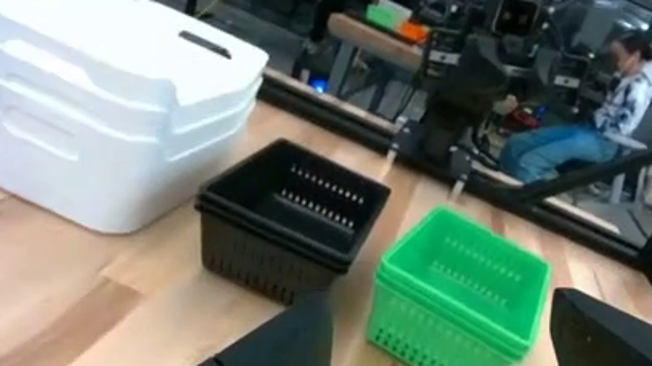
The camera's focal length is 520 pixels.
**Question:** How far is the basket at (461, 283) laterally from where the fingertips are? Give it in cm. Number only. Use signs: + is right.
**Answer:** +5

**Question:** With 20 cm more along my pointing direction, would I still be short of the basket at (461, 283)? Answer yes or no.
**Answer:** yes

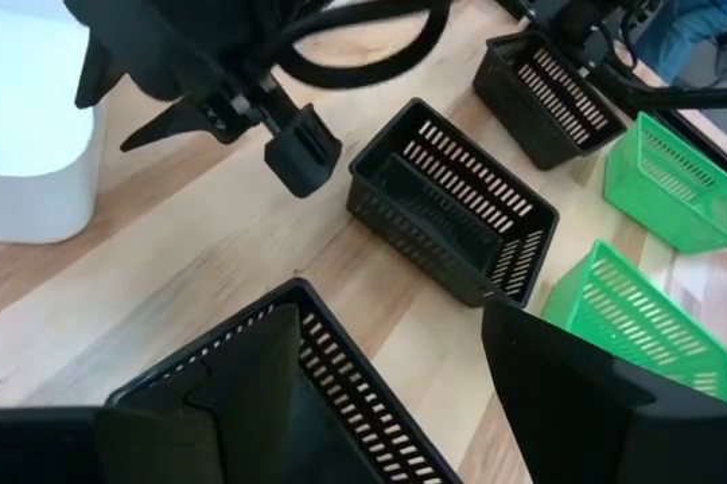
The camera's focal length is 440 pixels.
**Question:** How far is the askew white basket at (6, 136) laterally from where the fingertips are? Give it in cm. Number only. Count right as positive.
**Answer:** -23

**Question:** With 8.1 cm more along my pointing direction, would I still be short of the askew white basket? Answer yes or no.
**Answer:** yes

